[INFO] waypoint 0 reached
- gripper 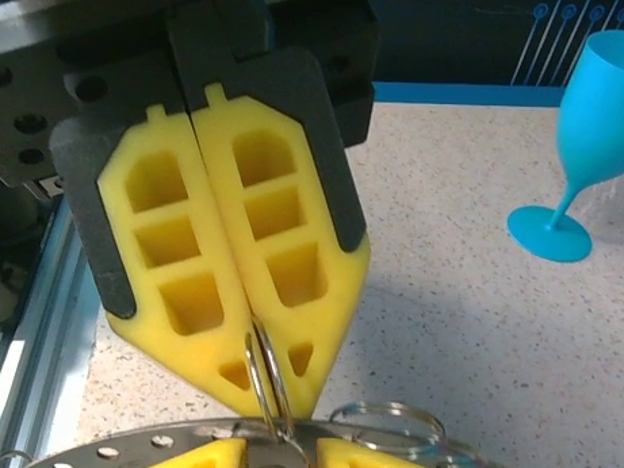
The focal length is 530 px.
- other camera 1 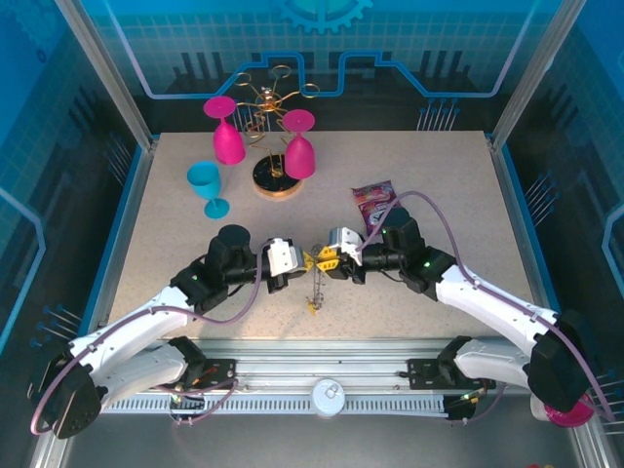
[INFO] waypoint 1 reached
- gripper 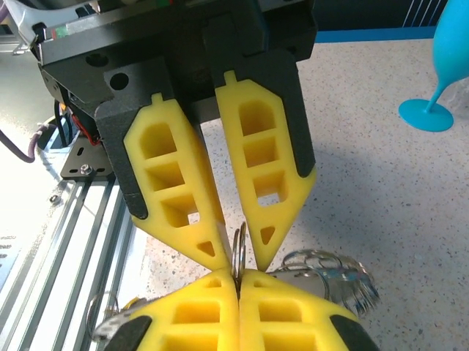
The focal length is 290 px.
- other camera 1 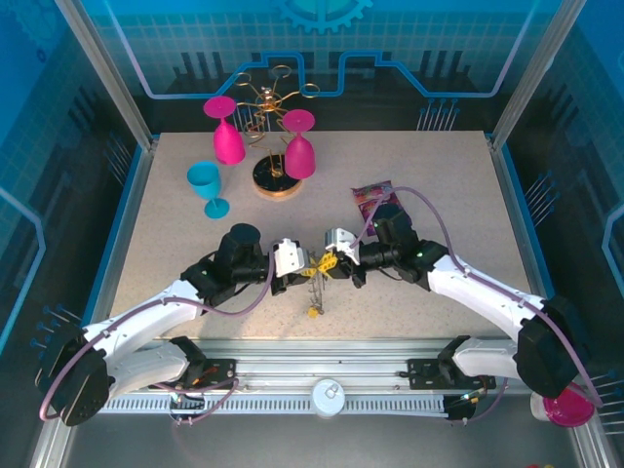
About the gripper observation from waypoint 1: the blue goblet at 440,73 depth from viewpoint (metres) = 0.366
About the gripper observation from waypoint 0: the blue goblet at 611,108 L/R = right
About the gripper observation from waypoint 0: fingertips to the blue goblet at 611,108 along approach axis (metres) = 0.301
